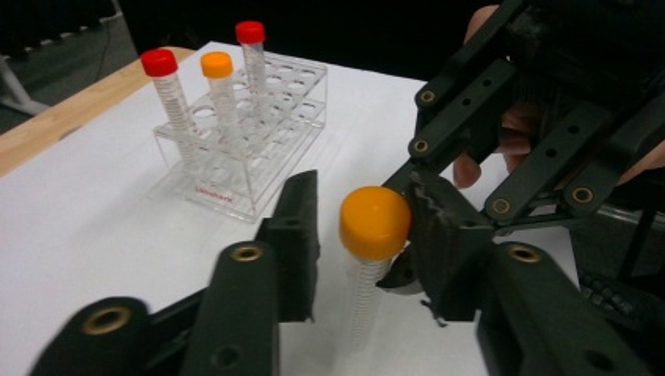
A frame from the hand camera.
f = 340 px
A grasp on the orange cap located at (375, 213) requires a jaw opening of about 20 mm.
